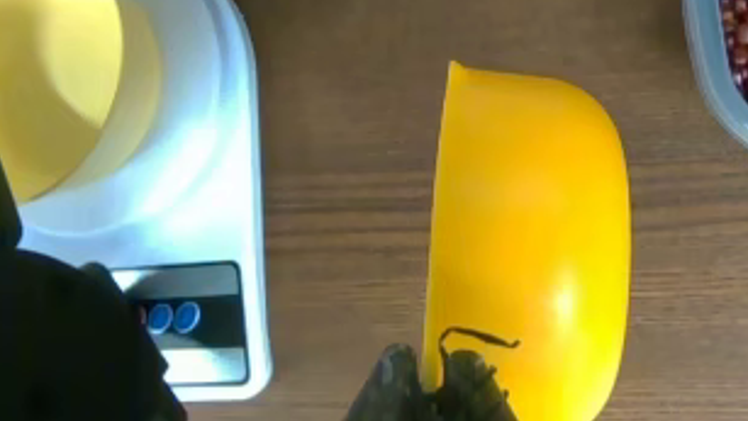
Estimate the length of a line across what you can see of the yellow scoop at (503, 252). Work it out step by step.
Physical size ~ 2.9 cm
Opposite edges: (432, 248), (627, 261)
Apparent size = sqrt((627 - 432)**2 + (261 - 248)**2) = 195 px
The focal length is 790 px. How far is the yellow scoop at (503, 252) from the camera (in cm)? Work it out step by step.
Depth = focal length * physical size / apparent size = 790 * 2.9 / 195 = 11.7 cm
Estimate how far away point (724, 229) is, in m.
0.330
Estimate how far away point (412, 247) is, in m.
0.360
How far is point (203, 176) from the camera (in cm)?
36.3
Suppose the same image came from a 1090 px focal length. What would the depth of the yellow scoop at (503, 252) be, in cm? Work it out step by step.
Depth = focal length * physical size / apparent size = 1090 * 2.9 / 195 = 16.2 cm
